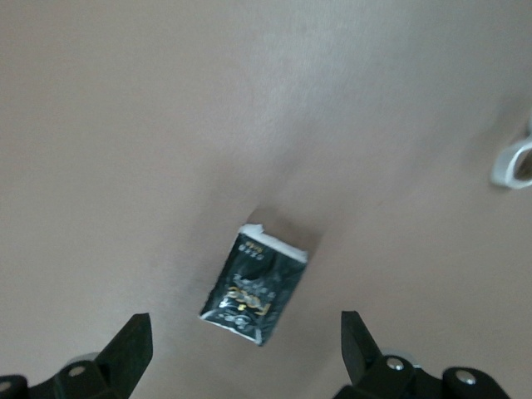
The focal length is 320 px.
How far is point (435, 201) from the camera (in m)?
0.23
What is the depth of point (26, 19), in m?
0.23
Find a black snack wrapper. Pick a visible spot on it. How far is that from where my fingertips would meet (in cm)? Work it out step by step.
Where the fingertips would meet: pixel (246, 317), depth ≈ 16.4 cm
Black snack wrapper: pixel (259, 278), depth ≈ 22.1 cm
Ahead = object depth - fingertip depth = 22.1 - 16.4 = 5.7 cm
Right of the fingertips ≈ 0.5 cm
Down from the fingertips ≈ -0.7 cm
Straight-line distance = sqrt(ahead^2 + right^2 + down^2) = sqrt(5.7^2 + 0.5^2 + (-0.7)^2) = 5.8 cm
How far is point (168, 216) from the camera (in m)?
0.24
